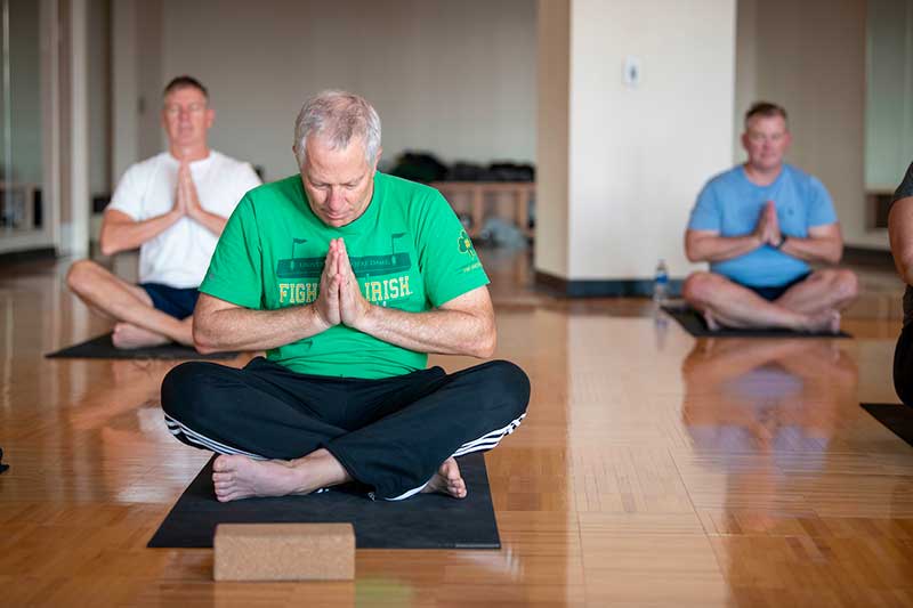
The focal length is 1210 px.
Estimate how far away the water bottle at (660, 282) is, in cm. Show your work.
Opposite edges: (663, 260), (660, 305)
Physical size: about 25.2 cm
Size in the image = sqrt((663 - 660)^2 + (305 - 260)^2) = 45 px
Depth = focal length * physical size / size in the image = 1210 * 25.2 / 45 = 677.6 cm
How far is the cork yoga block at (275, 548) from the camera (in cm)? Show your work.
Opposite edges: (212, 552), (355, 552)
Physical size: about 25.7 cm
Size in the image = 355 - 212 = 143 px
Depth = focal length * physical size / size in the image = 1210 * 25.7 / 143 = 217.5 cm
